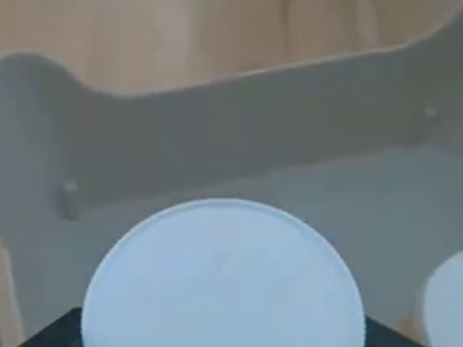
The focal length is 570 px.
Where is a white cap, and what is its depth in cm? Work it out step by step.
Position in the image: (221, 325)
Edge pixels: (83, 330), (363, 330)
Apparent size = 363 − 83 = 280 px
Real size ≈ 4.6 cm
Depth = focal length × real size ÷ apparent size = 570 × 4.6 ÷ 280 = 9.4 cm
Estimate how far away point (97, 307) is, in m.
0.098
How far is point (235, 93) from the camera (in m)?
0.201
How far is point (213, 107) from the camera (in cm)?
20.1
